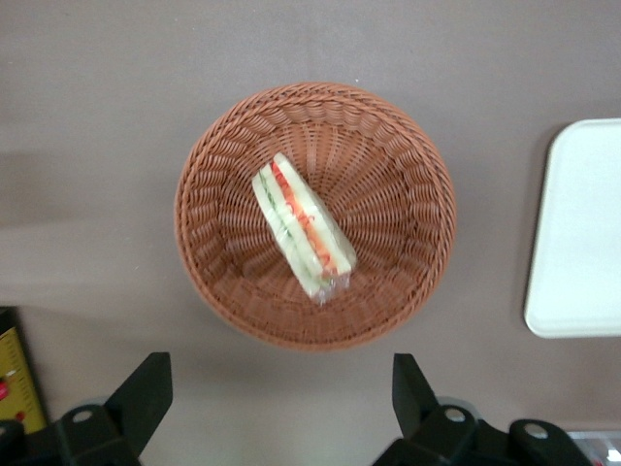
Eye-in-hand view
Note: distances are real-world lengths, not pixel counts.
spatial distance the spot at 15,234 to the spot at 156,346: 221 mm
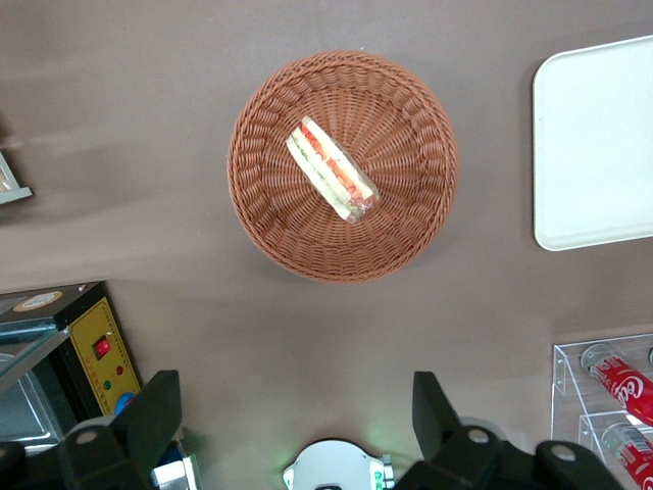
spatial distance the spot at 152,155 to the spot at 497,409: 694 mm
